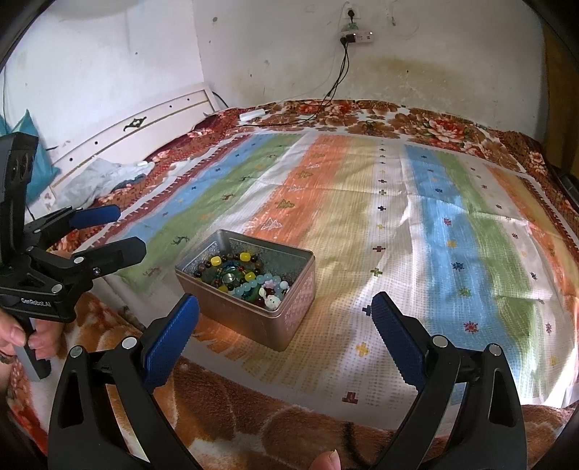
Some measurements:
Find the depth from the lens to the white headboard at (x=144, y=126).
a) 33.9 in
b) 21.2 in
a) 33.9 in

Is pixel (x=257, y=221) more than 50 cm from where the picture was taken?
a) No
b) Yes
a) No

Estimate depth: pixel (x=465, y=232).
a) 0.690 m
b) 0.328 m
b) 0.328 m

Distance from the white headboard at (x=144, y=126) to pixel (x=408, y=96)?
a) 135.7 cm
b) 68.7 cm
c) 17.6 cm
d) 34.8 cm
a) 135.7 cm

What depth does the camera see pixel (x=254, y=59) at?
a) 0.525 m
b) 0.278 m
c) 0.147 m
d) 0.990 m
d) 0.990 m

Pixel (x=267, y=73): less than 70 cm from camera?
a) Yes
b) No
b) No

